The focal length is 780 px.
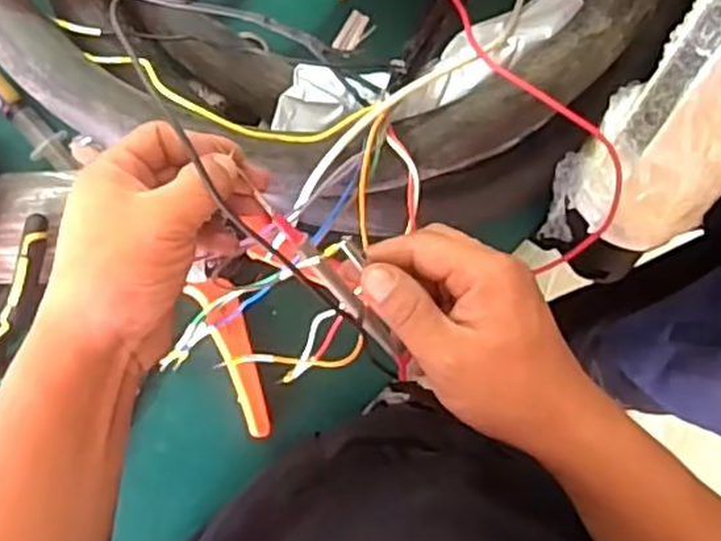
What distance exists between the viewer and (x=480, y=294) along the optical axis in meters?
0.345

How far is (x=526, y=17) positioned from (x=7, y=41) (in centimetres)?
33.5

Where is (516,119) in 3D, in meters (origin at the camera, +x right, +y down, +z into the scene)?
(0.096, -0.095, 0.480)

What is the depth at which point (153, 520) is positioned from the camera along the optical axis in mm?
523

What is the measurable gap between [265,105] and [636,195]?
0.238 meters

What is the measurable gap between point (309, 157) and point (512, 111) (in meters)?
0.129

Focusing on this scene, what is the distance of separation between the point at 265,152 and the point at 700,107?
0.799 feet

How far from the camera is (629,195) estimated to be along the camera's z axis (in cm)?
47.8

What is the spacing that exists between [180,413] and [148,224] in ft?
0.738

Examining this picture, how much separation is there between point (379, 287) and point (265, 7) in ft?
0.964

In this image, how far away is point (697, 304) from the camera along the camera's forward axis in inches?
26.95

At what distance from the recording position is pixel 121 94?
1.452 feet

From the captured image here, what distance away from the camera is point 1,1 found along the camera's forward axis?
452 mm

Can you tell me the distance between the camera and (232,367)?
518mm

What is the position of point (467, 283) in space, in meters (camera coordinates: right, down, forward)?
(0.048, 0.005, 0.351)

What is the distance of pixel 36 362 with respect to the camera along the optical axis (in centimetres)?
32.8

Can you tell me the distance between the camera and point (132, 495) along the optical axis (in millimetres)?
525

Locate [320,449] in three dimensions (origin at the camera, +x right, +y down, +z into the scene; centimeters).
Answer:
(-2.5, 10.9, 48.6)
